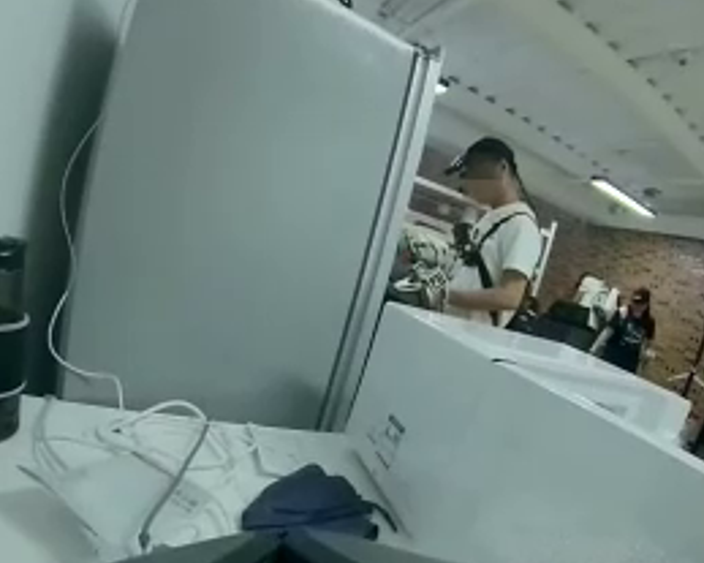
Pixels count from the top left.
lens-to-pixel (536, 69) distance: 112.2 in
pixel (468, 88) camera distance: 137.5 in
point-to-point distance pixel (297, 501)–pixel (324, 428): 14.1 in
estimated depth of pixel (153, 297): 22.3 in
pixel (297, 501) camera depth: 17.2 in
pixel (218, 159) distance from lens: 23.0 in
viewer distance to pixel (425, 9): 100.6 in
